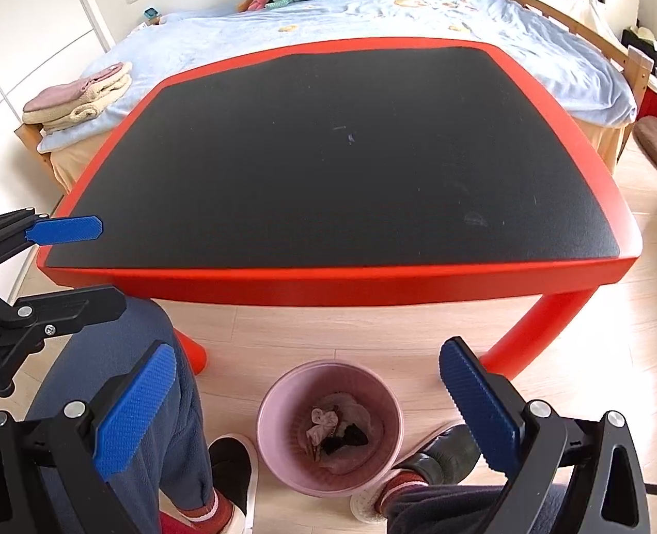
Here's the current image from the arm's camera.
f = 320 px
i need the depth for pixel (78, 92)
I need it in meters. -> 0.586
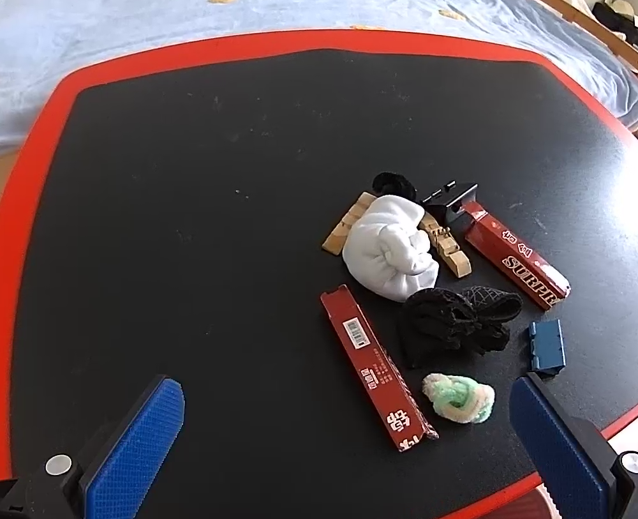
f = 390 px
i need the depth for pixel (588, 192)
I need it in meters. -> 0.305
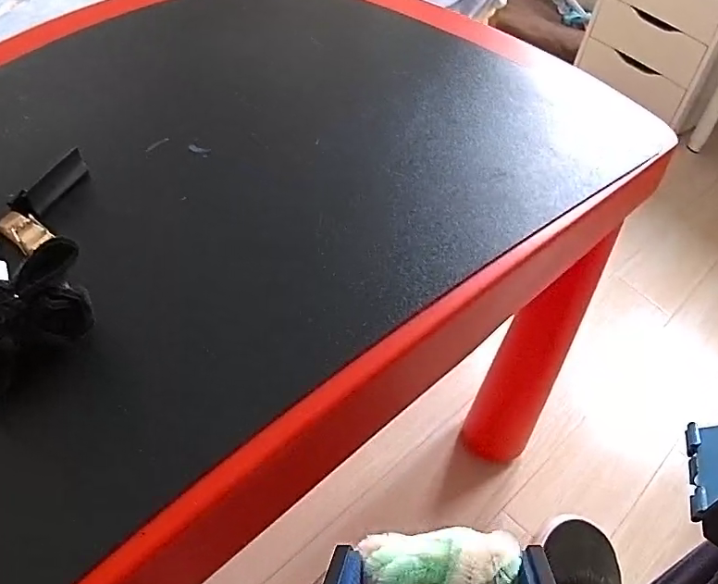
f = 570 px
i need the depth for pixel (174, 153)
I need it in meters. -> 0.287
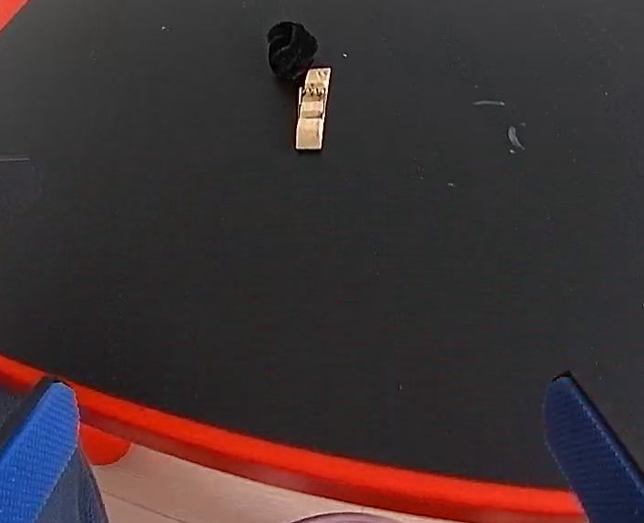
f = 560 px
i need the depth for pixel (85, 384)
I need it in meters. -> 0.209
